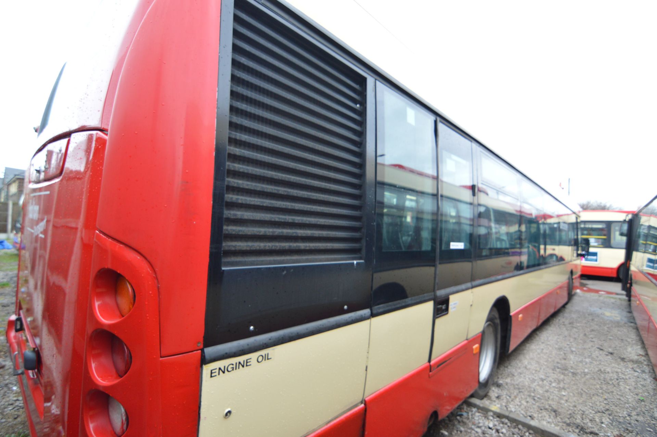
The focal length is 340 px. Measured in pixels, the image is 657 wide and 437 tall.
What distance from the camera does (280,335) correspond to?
1462mm

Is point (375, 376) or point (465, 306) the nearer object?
point (375, 376)

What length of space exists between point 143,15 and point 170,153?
54 centimetres

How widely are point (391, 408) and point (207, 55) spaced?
7.18 feet

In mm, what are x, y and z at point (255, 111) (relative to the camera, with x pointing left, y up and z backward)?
(298, 439, -1397)

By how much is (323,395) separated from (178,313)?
0.90 metres

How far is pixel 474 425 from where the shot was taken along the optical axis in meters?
3.31

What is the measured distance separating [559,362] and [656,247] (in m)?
2.66

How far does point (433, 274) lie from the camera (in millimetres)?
2617

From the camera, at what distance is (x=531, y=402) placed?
3.81m

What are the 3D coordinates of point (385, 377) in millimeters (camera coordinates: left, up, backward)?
(-349, -979, -2102)

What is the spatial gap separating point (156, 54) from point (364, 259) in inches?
52.9

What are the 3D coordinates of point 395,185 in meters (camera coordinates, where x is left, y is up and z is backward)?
(-0.43, 0.21, -2.18)

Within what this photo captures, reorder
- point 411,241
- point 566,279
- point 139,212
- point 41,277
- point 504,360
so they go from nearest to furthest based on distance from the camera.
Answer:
point 139,212 < point 41,277 < point 411,241 < point 504,360 < point 566,279

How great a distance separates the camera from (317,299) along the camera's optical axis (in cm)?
164

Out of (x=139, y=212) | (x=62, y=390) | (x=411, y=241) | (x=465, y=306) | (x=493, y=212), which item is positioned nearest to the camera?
(x=139, y=212)

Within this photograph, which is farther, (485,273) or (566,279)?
(566,279)

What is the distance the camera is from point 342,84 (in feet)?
6.02

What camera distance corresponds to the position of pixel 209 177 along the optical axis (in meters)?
1.20

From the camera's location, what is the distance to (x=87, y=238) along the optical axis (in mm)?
1243

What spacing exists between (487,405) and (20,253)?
4498 millimetres

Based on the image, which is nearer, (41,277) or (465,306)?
(41,277)

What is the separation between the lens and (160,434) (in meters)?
1.11
